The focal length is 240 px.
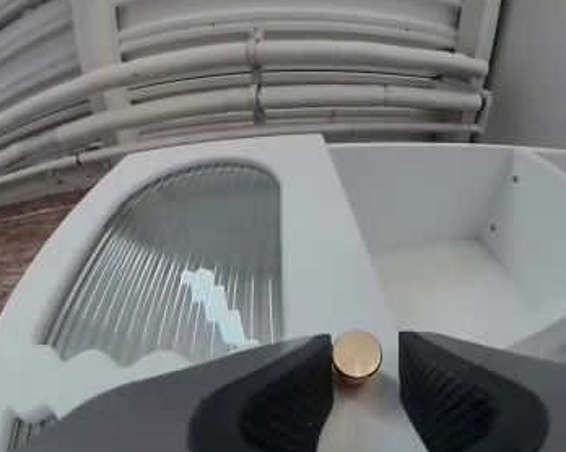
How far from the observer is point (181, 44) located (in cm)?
108.1

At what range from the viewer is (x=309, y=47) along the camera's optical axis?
0.739 metres

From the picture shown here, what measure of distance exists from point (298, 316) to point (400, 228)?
0.388 metres

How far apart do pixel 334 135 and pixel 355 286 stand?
967 millimetres

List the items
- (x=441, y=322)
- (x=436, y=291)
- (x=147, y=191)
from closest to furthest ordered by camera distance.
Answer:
(x=147, y=191) → (x=441, y=322) → (x=436, y=291)

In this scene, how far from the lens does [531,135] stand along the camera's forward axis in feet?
2.219

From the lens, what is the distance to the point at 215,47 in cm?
77.3

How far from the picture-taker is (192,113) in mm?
898

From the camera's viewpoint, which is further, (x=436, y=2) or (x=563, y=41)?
(x=436, y=2)

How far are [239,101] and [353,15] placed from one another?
2.429 ft

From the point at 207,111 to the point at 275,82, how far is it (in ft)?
1.007

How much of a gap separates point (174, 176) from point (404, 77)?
126.8cm

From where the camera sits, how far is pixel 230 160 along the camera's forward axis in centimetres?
29.1

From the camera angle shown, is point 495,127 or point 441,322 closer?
point 441,322

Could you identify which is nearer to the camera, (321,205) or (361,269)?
(361,269)

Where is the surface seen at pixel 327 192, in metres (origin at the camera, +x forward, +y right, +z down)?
(0.207, 0.037, -0.029)

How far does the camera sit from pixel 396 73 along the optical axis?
3.398ft

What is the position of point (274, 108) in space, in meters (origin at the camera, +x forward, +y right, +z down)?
(0.886, -0.051, -0.437)

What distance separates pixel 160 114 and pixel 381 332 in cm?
105.5

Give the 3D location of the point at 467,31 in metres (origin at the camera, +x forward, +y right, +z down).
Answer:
(0.810, 0.873, -1.046)

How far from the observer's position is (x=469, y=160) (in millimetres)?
347

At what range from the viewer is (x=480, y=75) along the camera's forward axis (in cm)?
72.1

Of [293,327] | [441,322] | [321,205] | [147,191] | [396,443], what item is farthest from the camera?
[441,322]
